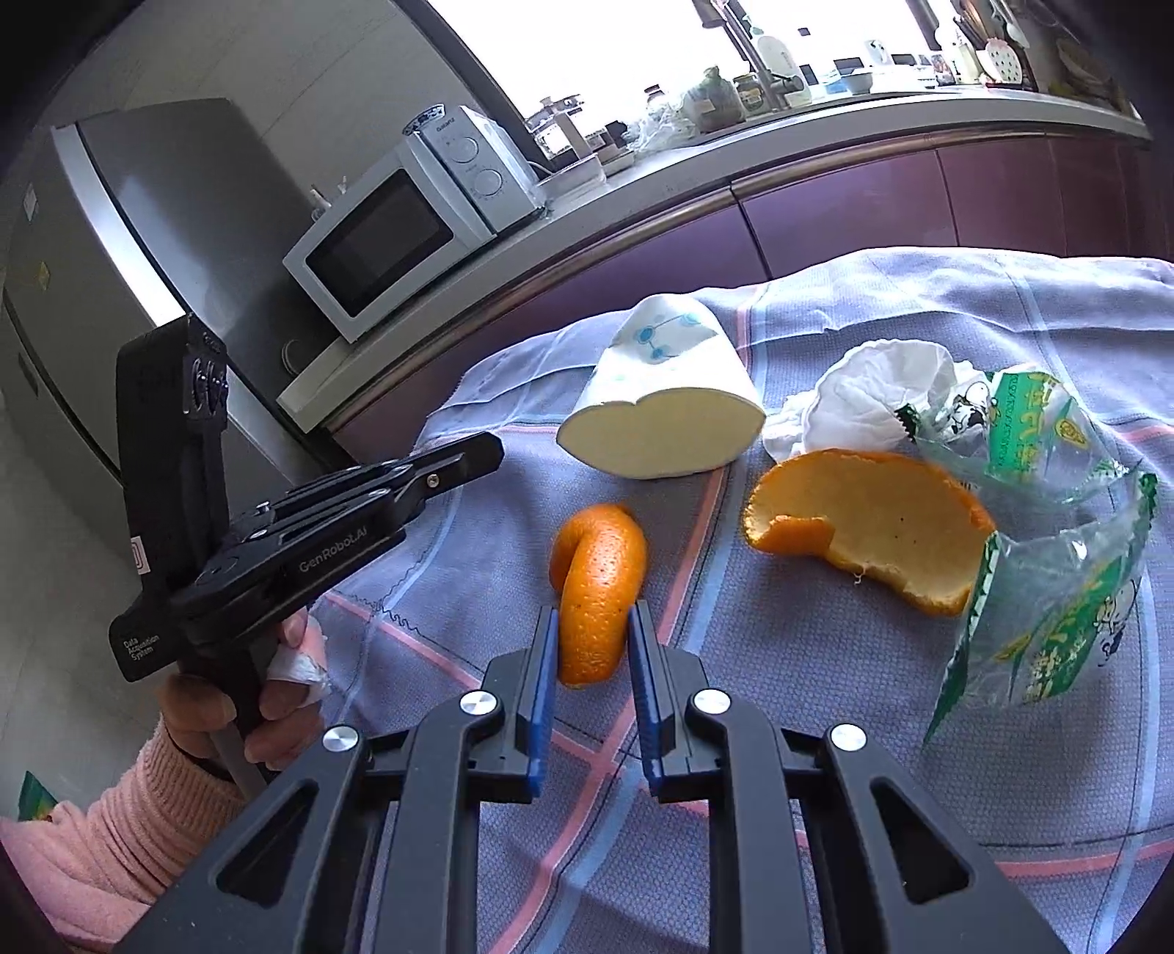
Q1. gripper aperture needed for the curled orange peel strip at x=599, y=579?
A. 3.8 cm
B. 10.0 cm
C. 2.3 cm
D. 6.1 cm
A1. C.

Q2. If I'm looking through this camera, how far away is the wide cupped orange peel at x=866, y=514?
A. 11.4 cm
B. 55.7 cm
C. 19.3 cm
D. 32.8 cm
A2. A.

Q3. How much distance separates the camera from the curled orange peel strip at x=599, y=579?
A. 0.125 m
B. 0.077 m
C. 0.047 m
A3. A.

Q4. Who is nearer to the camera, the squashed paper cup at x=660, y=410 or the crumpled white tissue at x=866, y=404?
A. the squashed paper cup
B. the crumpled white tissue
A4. B.

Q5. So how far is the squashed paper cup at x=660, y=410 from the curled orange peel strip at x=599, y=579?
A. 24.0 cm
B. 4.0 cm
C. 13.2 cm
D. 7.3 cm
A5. D.

